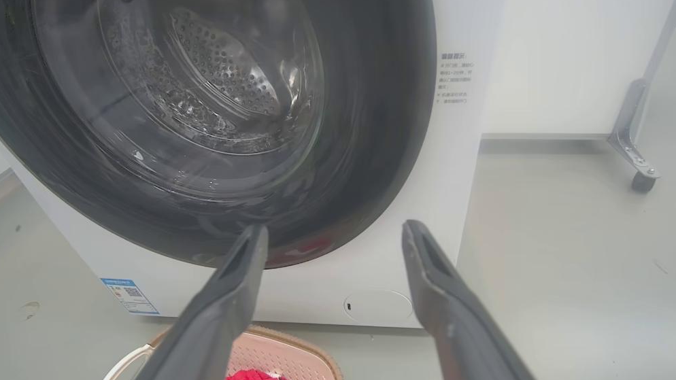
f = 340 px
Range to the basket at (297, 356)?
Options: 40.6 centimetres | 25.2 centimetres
40.6 centimetres
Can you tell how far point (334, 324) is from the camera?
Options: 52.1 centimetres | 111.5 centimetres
52.1 centimetres
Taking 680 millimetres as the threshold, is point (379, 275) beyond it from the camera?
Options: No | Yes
No
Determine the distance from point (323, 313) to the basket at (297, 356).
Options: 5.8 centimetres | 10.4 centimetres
10.4 centimetres
